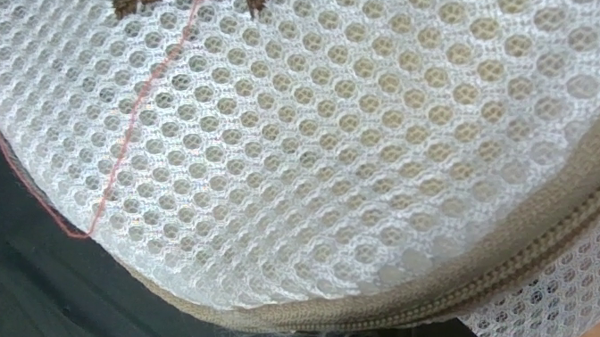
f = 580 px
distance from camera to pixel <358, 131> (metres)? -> 0.092 metres.
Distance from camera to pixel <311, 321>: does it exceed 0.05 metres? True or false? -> True.
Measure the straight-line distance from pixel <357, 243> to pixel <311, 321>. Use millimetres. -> 16 millimetres.
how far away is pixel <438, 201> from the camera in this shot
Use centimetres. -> 8.5 centimetres.
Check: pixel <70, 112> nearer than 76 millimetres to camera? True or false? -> False.
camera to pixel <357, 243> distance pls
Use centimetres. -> 9.1 centimetres.
